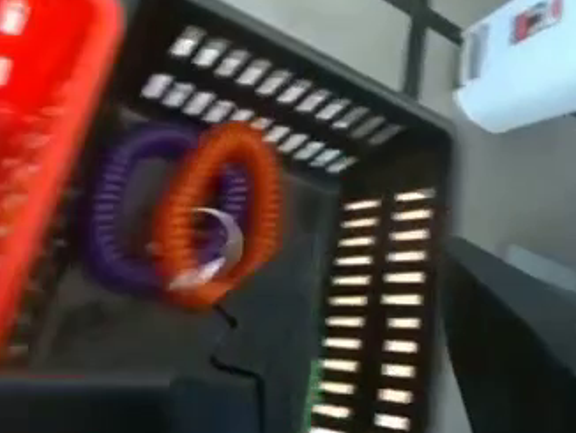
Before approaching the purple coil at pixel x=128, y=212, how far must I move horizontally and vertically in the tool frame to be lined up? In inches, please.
Go 3.0 in to the left and 0.9 in down.

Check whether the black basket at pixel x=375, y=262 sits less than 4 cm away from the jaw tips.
no

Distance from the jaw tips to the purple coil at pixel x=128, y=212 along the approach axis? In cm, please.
Roughly 6.7 cm.

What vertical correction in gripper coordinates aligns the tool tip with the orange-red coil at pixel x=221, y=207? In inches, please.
You'd move 1.0 in down.

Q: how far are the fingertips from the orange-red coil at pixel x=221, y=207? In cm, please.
That's about 9.3 cm.

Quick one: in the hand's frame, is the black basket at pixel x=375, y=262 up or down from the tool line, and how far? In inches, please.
You'd move 1.7 in down.

